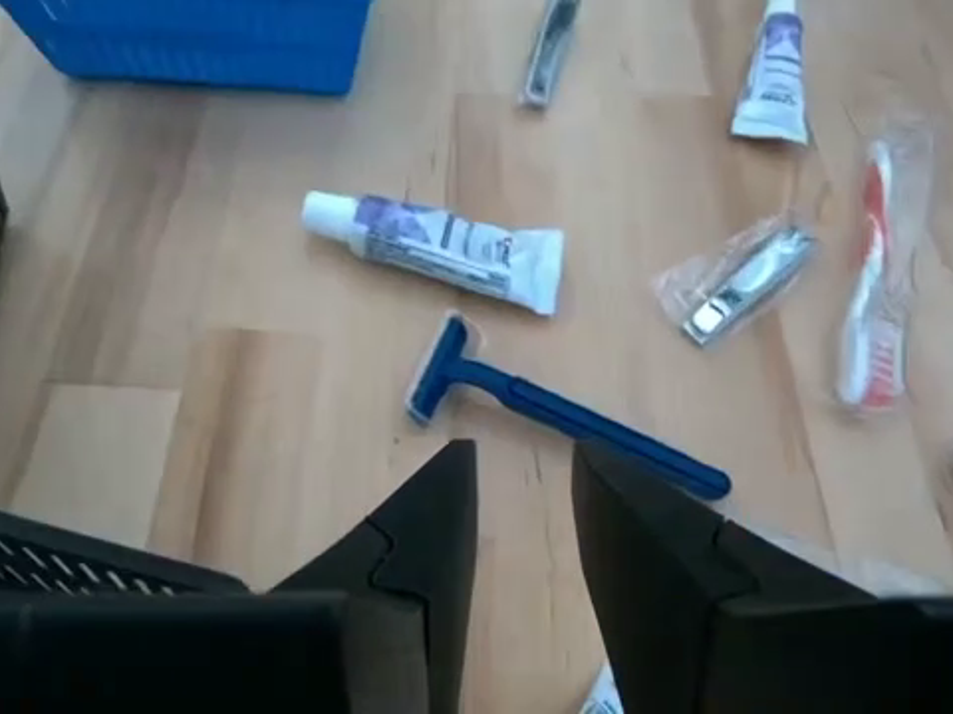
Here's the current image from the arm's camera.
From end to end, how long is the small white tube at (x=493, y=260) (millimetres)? ~100 millimetres
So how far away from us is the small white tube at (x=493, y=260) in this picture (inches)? ~9.7 inches
